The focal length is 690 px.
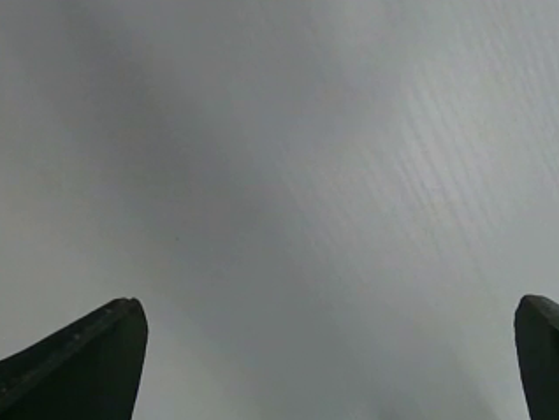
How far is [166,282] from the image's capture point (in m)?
0.29

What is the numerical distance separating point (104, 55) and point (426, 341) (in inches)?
6.92

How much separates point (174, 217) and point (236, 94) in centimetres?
5.6

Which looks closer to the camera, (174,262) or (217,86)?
(217,86)

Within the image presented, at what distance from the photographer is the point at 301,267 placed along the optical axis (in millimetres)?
284

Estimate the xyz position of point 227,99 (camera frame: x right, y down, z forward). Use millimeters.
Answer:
(-19, -41, 259)

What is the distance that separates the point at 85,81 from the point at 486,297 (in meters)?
0.18

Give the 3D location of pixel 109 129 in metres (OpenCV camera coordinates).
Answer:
(-0.064, -0.030, 0.265)

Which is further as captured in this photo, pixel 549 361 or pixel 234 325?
pixel 234 325

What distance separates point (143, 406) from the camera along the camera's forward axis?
31.0 cm

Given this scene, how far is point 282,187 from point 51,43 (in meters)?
0.10

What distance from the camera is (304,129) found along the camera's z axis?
263 millimetres

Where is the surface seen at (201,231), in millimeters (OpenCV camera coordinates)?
(-31, 9, 279)

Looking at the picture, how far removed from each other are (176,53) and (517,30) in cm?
12.5

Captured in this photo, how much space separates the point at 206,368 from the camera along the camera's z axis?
303mm

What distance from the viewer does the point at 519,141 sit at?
0.861ft

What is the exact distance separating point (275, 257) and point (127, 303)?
0.14 meters

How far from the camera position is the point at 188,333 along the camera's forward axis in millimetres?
296

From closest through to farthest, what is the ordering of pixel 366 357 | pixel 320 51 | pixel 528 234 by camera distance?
pixel 320 51
pixel 528 234
pixel 366 357

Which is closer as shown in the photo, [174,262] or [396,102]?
[396,102]

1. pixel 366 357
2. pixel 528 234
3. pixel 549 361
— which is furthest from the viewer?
pixel 366 357

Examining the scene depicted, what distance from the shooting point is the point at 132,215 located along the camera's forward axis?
277mm

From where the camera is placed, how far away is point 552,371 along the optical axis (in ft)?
0.39
